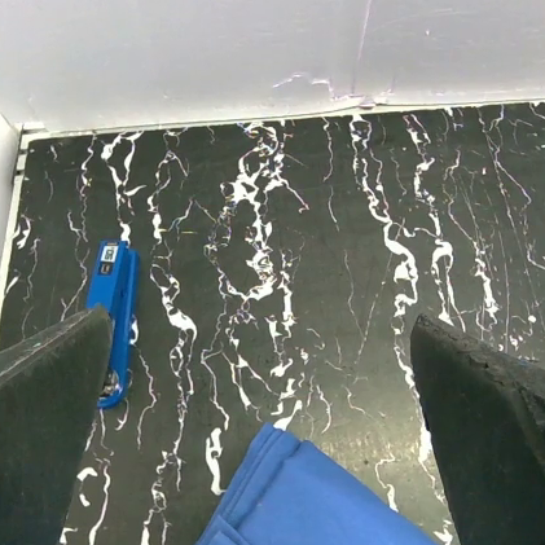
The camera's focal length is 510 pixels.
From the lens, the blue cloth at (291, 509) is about 13.6 inches away.
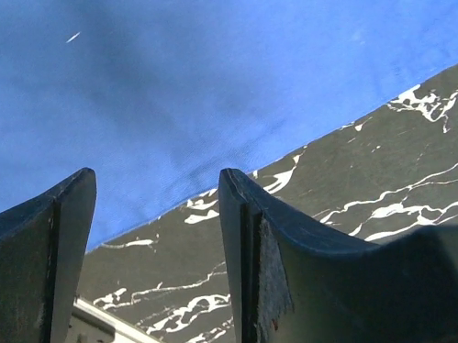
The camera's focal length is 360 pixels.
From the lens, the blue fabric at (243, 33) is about 6.3 inches away.
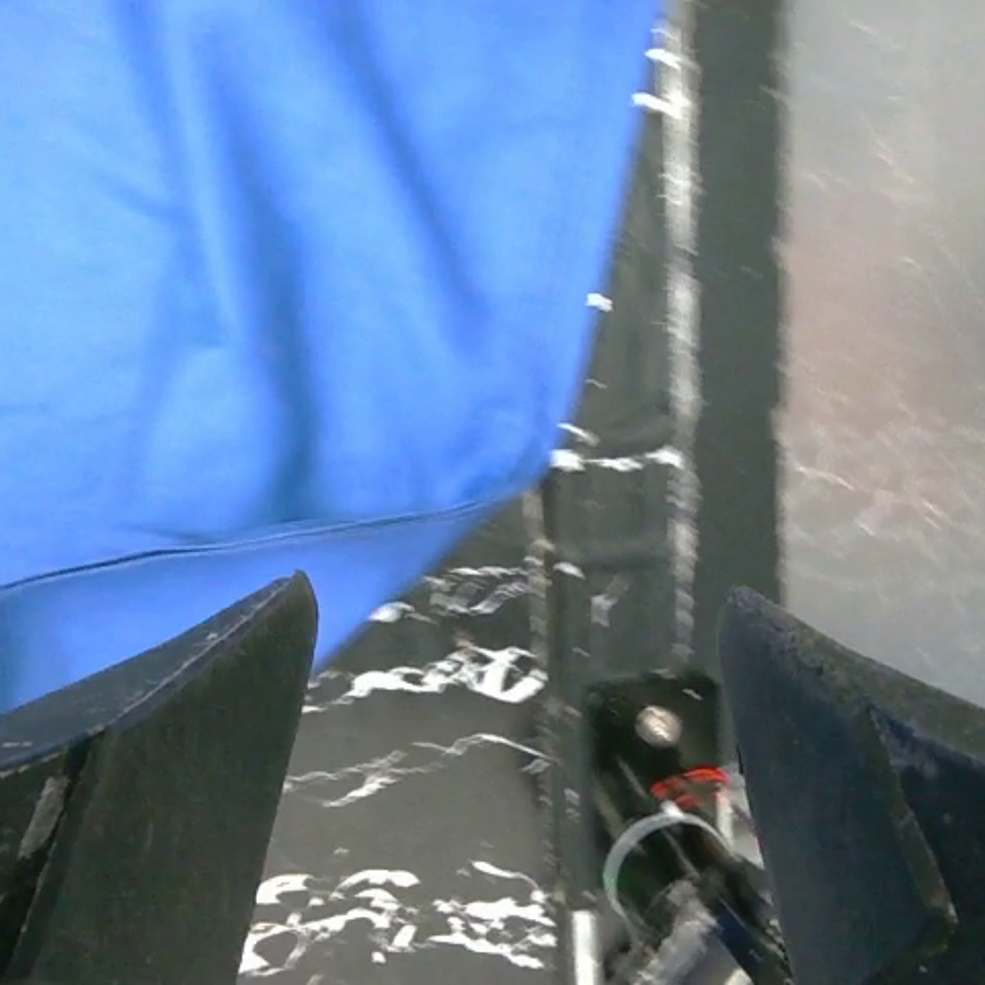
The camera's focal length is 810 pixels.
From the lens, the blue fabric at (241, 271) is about 13.2 inches away.
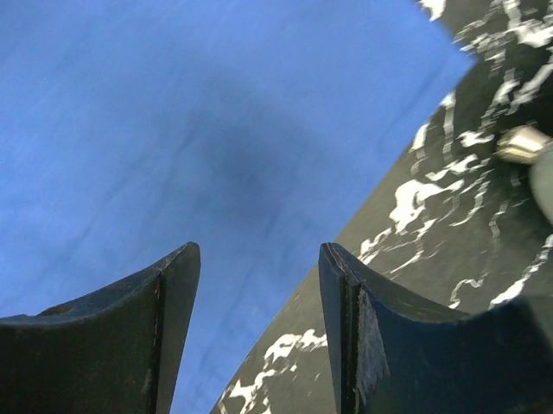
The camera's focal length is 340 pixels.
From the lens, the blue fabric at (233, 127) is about 8.6 inches away.
